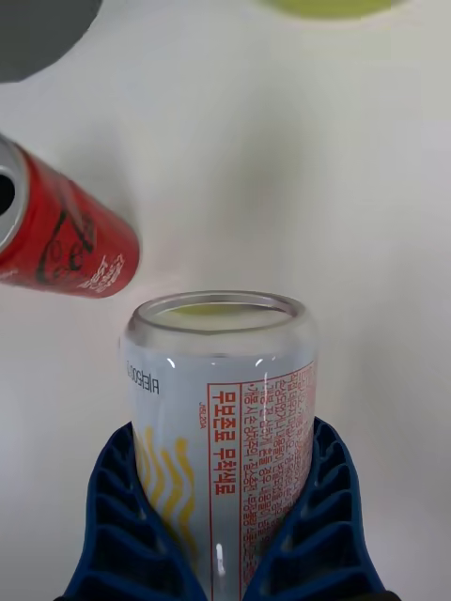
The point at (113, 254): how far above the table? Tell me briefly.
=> Relative to the table, the height of the point at (113, 254) is 1.5 in.
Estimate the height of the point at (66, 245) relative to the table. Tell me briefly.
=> Measured up from the table, the point at (66, 245) is at 3.0 in.
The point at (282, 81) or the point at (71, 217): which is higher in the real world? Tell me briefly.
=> The one that's higher is the point at (71, 217).
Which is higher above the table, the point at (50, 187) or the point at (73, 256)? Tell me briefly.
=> Of the point at (50, 187) and the point at (73, 256), the point at (50, 187) is higher.
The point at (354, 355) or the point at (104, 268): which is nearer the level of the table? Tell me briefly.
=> The one that's lower is the point at (354, 355).
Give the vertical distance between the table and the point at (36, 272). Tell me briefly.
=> Measured up from the table, the point at (36, 272) is at 3.2 in.
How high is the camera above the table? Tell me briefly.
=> The camera is 8.3 in above the table.
